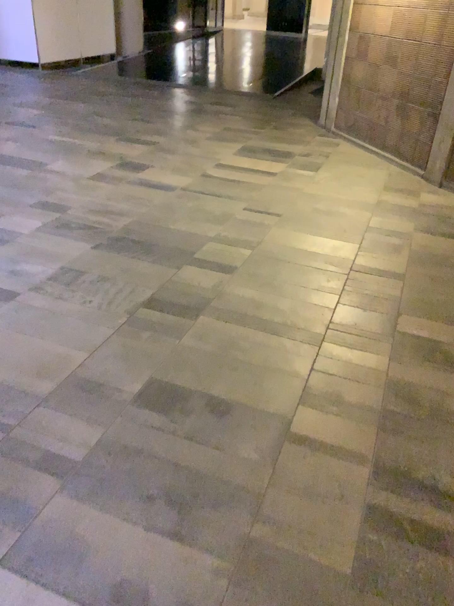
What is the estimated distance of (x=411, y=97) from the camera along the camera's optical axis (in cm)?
460

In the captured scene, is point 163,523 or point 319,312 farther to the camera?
point 319,312

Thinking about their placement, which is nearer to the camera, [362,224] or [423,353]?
[423,353]

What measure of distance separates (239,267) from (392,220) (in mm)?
1448

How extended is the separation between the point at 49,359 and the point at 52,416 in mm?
345

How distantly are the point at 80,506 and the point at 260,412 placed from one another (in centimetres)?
72

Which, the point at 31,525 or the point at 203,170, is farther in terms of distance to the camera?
the point at 203,170

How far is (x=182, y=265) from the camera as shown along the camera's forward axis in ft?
9.59

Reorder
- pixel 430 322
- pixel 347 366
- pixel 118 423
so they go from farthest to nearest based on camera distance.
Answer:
pixel 430 322
pixel 347 366
pixel 118 423

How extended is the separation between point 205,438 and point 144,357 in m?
0.53

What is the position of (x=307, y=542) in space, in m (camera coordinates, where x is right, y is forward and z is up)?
(0.24, 1.47, -0.72)

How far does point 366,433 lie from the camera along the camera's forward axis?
1.86 metres

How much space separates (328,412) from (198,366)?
22.4 inches

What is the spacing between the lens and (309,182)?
14.3ft

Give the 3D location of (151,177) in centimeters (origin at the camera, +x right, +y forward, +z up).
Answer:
(-63, 422, 100)

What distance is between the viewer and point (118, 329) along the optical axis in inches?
92.3

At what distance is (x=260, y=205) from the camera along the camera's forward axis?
3795 millimetres

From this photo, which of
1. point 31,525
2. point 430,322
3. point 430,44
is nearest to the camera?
point 31,525

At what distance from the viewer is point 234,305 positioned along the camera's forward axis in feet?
8.41

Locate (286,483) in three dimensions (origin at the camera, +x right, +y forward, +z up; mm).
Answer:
(197, 1647, -611)

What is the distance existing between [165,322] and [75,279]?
25.5 inches

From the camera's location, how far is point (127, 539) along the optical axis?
1445mm

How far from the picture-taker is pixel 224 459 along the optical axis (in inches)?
67.7
